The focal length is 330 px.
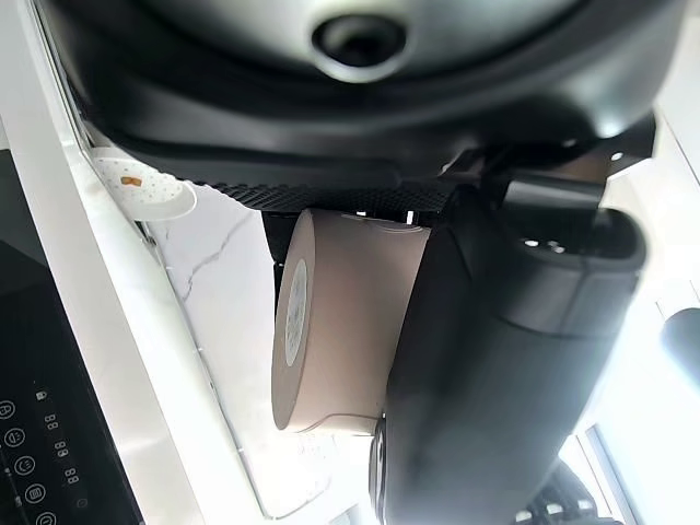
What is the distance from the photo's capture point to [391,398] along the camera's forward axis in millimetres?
83

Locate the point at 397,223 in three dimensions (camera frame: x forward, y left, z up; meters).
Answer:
(0.099, -0.010, 0.015)

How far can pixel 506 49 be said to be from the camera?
0.143ft

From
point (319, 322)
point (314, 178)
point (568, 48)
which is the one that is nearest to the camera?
point (568, 48)

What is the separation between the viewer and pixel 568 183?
2.14 inches

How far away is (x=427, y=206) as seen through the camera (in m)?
0.103

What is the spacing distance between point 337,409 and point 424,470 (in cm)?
2.5

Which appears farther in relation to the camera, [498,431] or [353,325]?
[353,325]

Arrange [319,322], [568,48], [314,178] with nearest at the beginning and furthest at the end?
[568,48] < [314,178] < [319,322]

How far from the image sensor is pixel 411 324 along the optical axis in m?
0.076

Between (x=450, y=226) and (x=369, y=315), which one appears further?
(x=369, y=315)

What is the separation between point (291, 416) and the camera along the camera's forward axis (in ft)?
0.282

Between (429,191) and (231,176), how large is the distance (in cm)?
5.3

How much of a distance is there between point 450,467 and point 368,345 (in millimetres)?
33

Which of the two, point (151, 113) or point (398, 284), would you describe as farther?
point (398, 284)

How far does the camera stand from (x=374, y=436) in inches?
3.62

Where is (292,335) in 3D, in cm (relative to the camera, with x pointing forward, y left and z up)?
(9.9, 2.2, -1.8)

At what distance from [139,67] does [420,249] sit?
0.071 meters

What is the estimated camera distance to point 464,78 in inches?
1.81

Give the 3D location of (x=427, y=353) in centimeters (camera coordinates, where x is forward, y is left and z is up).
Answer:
(7.0, -1.3, -1.7)

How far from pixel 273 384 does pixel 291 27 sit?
0.101m

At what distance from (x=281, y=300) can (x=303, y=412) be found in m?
0.047

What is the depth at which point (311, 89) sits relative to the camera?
47 millimetres
